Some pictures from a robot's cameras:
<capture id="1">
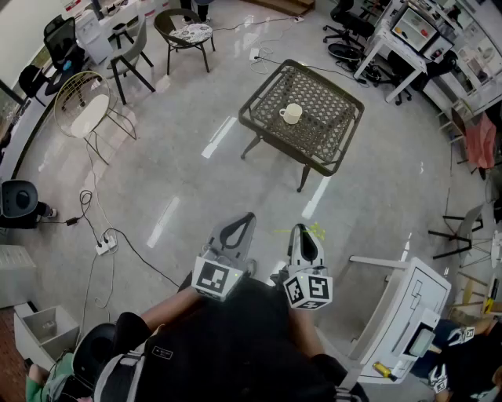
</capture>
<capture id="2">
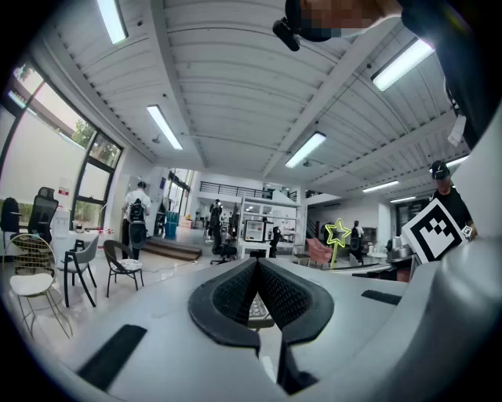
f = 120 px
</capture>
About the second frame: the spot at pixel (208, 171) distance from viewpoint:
12.3 feet.
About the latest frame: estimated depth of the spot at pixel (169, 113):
5.3 feet.
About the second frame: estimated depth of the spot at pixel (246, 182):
18.8 feet.
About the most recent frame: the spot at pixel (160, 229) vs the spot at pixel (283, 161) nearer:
The spot at pixel (283, 161).
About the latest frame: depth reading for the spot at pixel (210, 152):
9.9 feet.
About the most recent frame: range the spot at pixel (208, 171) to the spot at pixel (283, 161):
7.8 feet.
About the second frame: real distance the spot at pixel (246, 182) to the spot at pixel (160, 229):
13.9 feet.
